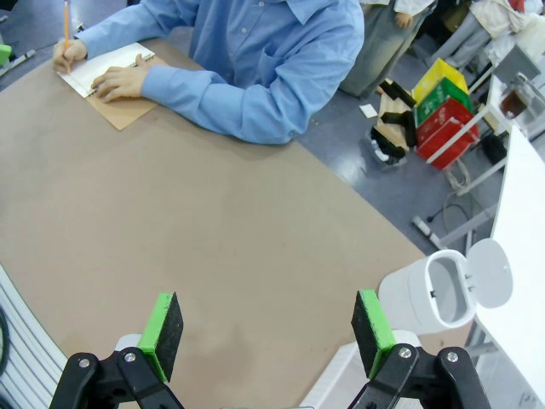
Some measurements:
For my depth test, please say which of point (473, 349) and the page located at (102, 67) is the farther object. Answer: point (473, 349)
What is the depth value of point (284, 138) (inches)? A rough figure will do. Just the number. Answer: 23
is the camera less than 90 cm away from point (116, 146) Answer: yes
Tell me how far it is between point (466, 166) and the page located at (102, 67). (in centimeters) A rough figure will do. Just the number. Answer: 282
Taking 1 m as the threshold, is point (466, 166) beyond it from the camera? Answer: yes
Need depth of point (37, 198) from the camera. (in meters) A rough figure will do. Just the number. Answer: 0.44
